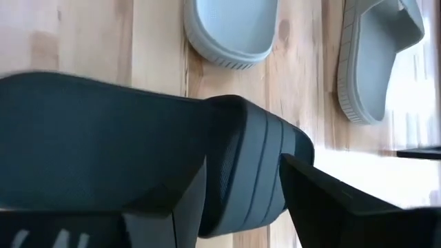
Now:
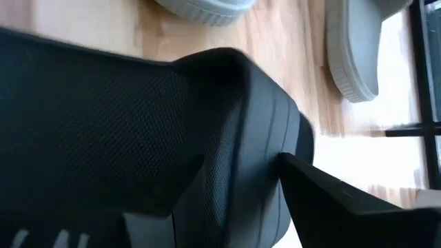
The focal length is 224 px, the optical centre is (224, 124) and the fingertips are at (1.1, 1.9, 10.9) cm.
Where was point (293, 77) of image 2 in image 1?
[303, 101]
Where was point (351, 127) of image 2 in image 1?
[357, 145]
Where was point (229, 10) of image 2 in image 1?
[250, 61]
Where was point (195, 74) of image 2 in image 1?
[215, 107]
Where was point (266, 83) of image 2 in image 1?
[260, 113]
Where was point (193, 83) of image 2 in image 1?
[213, 112]
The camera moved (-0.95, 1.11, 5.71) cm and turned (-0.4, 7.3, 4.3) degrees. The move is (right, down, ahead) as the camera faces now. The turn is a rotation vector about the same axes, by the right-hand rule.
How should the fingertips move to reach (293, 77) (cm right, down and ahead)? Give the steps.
Same point in image 1: (303, 101)
Lens distortion: small
With the camera's turn undone = (303, 101) rotated by (0.4, -7.3, -4.3) degrees = (270, 96)
Parallax in x = 270 − 293 = -23 px
Pixels from centre = 270 − 224 = 46 px
Depth = (focal length × move right − pixels from centre × move ahead) / parallax = (224 × (-0.95) − 46 × 5.71) / (-23) = (-212.8 − 262.66) / (-23) = -475.46 / (-23) = 20.7 cm
Right of the camera = (x − centre x) × depth / focal length = (293 − 224) × 20.7 / 224 = 6.4 cm
Down from the camera = (y − centre y) × depth / focal length = (77 − 124) × 20.7 / 224 = -4.3 cm
Offset = (right, down, depth) − fingertips = (6.4, -4.3, 20.7) − (1.1, 1.9, 10.9) = (5.3, -6.2, 9.8) cm
Between the fingers? no
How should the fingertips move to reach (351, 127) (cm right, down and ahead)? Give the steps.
Same point in image 1: (357, 145)
Lens distortion: small
With the camera's turn undone = (357, 145) rotated by (0.4, -7.3, -4.3) degrees = (322, 134)
Parallax in x = 322 − 351 = -29 px
Pixels from centre = 322 − 224 = 98 px
Depth = (focal length × move right − pixels from centre × move ahead) / parallax = (224 × (-0.95) − 98 × 5.71) / (-29) = (-212.8 − 559.58) / (-29) = -772.38 / (-29) = 26.6 cm
Right of the camera ≈ 15.2 cm
Down from the camera ≈ 0.3 cm
Offset = (right, down, depth) − fingertips = (15.2, 0.3, 26.6) − (1.1, 1.9, 10.9) = (14.1, -1.6, 15.7) cm
Between the fingers? no
